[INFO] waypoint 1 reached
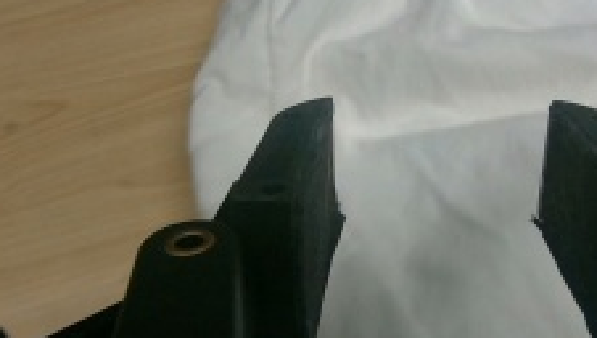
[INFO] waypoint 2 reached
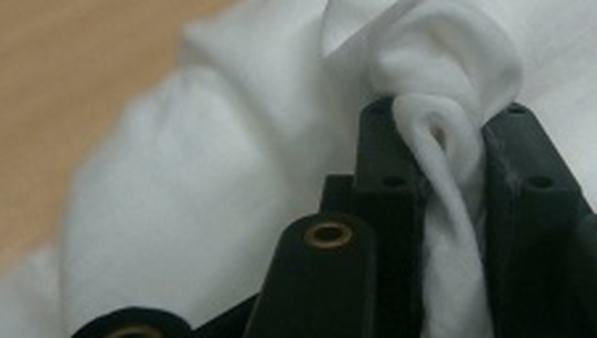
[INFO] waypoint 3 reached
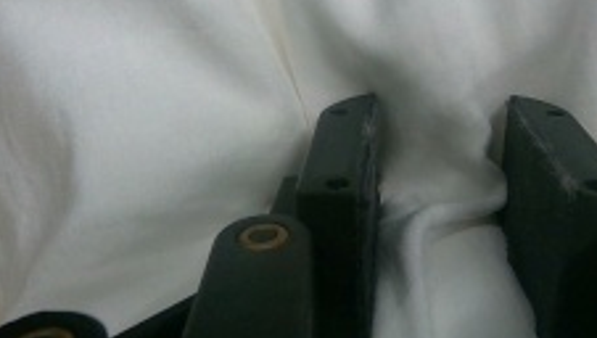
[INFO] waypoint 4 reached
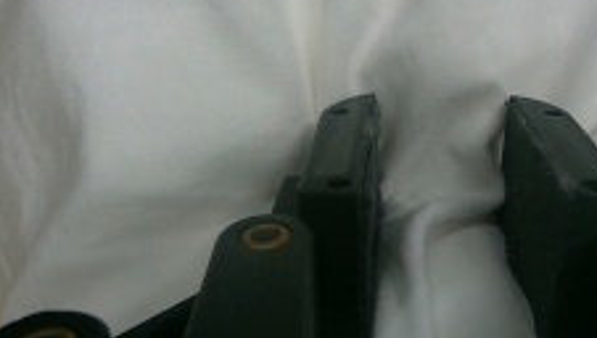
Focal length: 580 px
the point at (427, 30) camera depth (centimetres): 11.9
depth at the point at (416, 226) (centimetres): 10.7
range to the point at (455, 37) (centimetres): 11.8
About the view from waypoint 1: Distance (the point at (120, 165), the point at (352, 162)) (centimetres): 9.1
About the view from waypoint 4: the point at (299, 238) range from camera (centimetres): 7.4
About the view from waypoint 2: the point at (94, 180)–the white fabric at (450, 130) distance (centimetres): 11.0
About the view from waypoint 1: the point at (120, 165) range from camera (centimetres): 23.8
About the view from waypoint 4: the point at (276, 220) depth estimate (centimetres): 7.9
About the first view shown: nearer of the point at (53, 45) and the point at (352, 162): point at (352, 162)
